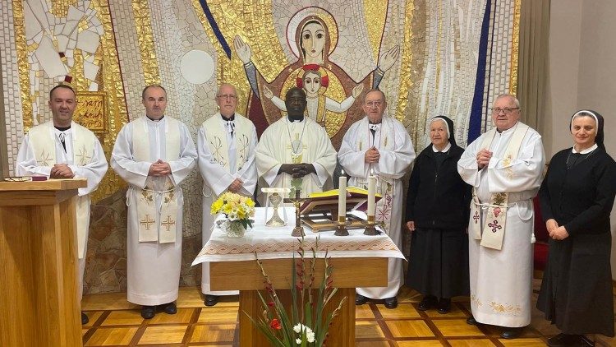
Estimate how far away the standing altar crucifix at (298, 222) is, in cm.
315.2
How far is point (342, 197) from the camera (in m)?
3.076
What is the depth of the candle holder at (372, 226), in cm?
315.8
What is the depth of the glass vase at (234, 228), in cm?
303.7
